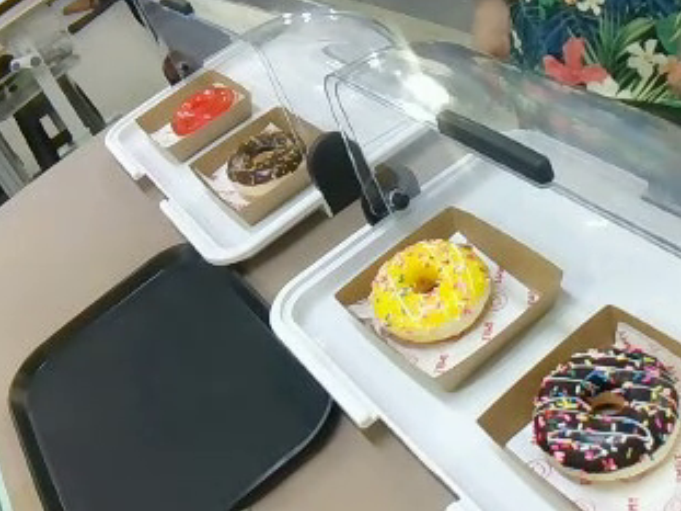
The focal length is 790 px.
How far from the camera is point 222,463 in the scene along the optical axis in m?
0.599

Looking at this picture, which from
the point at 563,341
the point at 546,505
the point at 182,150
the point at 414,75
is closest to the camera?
the point at 546,505

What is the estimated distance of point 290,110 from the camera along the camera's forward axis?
0.890 metres

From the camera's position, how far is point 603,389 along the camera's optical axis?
47.3 cm

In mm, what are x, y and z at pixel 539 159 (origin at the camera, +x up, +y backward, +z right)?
(51, -404, 104)

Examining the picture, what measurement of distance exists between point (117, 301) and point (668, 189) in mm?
602

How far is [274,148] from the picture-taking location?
2.806 feet

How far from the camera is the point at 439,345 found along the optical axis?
0.589m

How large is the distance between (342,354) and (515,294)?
0.476 feet

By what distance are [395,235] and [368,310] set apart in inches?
3.52

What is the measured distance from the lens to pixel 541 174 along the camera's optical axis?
0.399 metres

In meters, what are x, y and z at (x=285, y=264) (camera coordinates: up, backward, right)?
(-0.008, -0.744, -0.052)

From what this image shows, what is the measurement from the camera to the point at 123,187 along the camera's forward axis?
0.998 metres

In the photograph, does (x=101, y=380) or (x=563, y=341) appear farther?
(x=101, y=380)

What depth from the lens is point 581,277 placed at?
0.589 metres

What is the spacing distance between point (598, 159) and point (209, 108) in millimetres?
669

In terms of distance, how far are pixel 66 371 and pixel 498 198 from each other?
18.07 inches

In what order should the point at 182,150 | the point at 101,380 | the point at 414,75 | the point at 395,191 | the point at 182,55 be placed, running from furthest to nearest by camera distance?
the point at 182,55, the point at 182,150, the point at 101,380, the point at 395,191, the point at 414,75

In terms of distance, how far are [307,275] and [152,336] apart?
179 millimetres

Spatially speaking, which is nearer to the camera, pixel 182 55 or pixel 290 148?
pixel 290 148

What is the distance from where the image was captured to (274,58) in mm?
708

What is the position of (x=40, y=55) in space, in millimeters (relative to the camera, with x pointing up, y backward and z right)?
(543, -2018, -830)

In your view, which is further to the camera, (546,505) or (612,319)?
(612,319)
